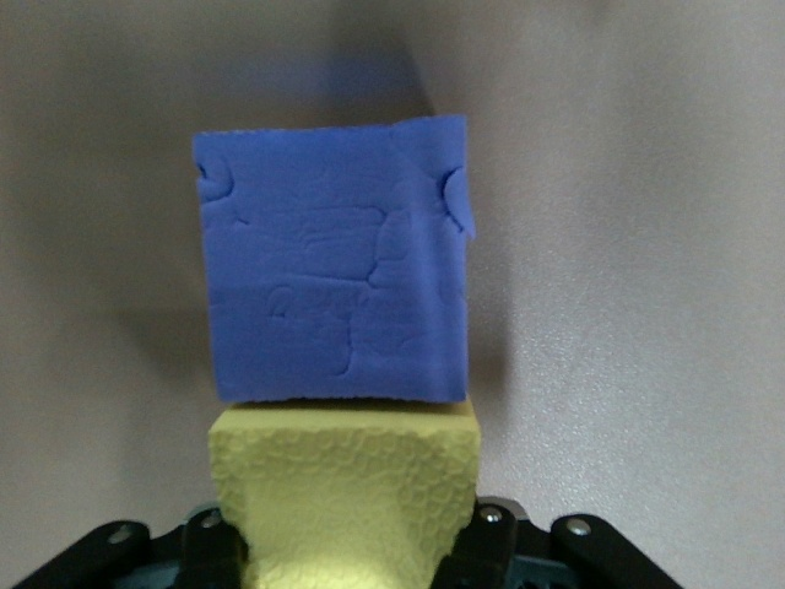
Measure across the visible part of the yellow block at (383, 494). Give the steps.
Actual span ≈ 5.8 cm
Edge pixels: (218, 496), (475, 494)
Span in pixels = √((475 − 218)² + (496 − 494)²) = 257 px
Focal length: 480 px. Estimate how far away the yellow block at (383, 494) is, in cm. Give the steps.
Distance from the camera = focal length × actual span / span in pixels = 480 × 5.8 / 257 = 10.8 cm
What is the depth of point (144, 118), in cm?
16.3
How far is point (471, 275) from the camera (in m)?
0.16
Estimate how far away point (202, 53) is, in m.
0.16
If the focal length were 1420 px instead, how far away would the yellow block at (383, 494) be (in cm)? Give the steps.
Distance from the camera = focal length × actual span / span in pixels = 1420 × 5.8 / 257 = 32.0 cm
